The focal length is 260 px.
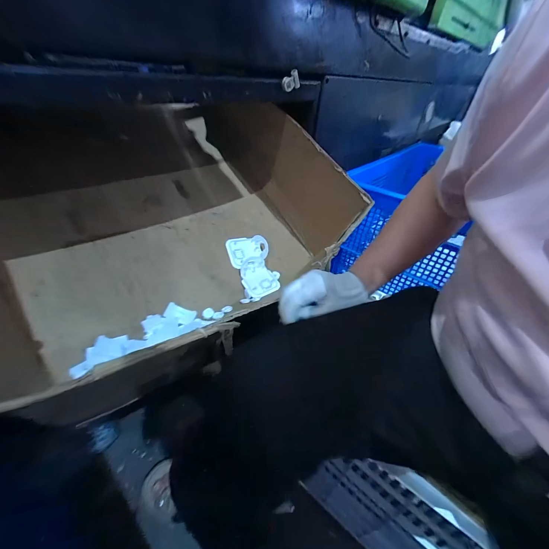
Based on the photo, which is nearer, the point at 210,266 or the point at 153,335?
the point at 153,335

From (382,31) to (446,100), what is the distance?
0.825 metres

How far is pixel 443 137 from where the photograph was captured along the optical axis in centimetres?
123.8

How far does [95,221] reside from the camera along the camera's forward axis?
59.2 centimetres

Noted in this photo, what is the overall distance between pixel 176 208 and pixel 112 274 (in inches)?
9.63

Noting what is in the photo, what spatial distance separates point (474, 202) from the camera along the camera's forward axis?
194 mm

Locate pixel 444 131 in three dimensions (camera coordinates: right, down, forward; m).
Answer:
(0.823, -0.693, 1.258)

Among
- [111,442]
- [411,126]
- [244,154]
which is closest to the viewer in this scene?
[111,442]

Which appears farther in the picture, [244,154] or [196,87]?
[244,154]

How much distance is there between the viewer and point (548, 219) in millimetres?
156

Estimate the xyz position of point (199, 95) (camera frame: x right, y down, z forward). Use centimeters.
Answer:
(-12.4, -29.7, 43.1)

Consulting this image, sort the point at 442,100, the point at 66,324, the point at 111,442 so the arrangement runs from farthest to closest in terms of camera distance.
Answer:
the point at 442,100
the point at 111,442
the point at 66,324

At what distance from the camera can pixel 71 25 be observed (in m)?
0.442

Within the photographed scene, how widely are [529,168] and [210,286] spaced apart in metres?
0.582

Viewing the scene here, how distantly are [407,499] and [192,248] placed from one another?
627 millimetres

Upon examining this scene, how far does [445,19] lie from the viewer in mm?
1067

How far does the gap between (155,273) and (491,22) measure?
1.944 meters

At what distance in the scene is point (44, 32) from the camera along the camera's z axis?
17.59 inches

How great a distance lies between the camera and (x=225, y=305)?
0.634 meters

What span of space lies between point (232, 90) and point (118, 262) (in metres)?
0.412

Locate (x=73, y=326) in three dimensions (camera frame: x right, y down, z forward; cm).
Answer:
(-36.9, 9.5, 47.8)

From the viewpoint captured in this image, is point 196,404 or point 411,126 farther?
point 411,126

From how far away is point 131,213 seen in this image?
25.16 inches
